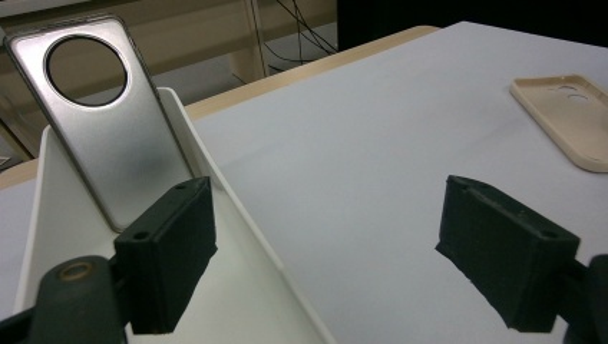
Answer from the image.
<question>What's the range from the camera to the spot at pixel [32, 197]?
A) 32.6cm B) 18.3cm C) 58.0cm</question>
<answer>A</answer>
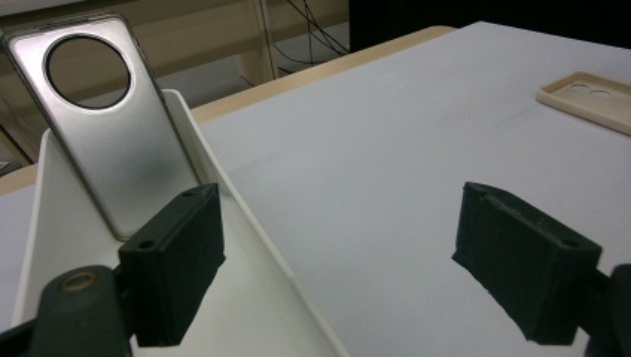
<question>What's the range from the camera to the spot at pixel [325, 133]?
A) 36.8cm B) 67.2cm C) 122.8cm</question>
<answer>A</answer>
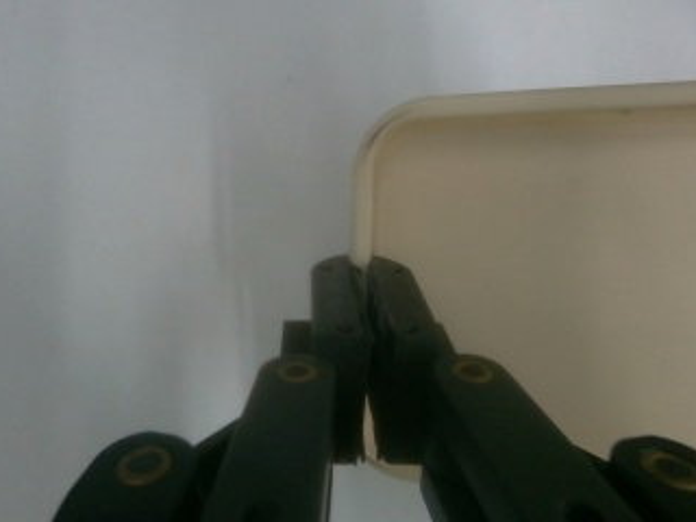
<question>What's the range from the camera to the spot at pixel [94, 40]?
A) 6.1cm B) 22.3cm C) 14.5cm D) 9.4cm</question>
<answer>C</answer>
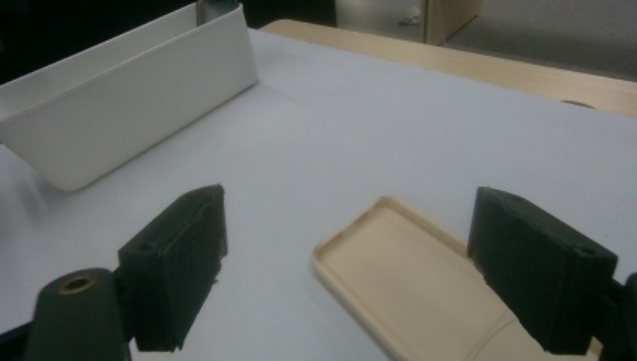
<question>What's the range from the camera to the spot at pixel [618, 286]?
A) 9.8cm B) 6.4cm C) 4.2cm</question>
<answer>B</answer>
